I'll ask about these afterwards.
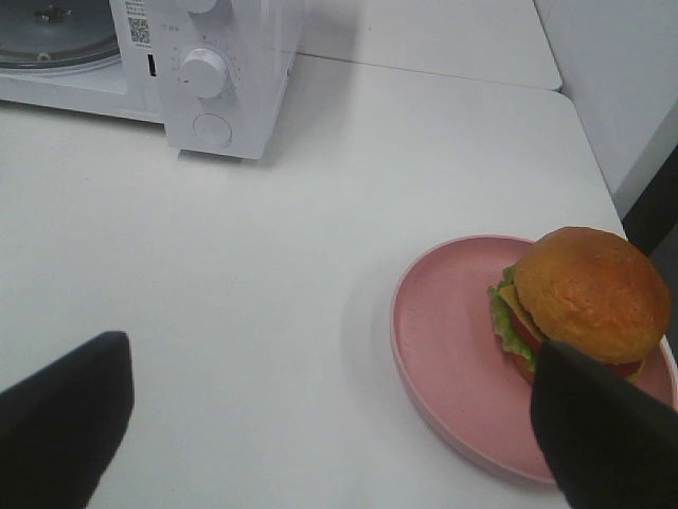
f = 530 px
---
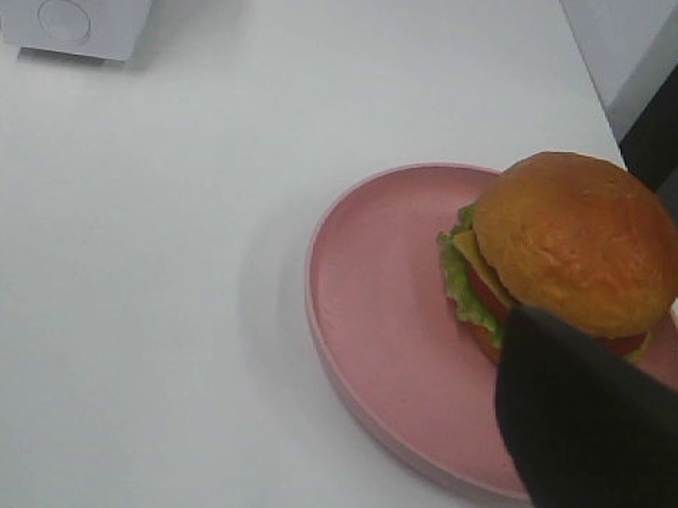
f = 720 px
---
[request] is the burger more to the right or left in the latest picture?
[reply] right
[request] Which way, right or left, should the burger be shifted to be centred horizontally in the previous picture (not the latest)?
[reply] left
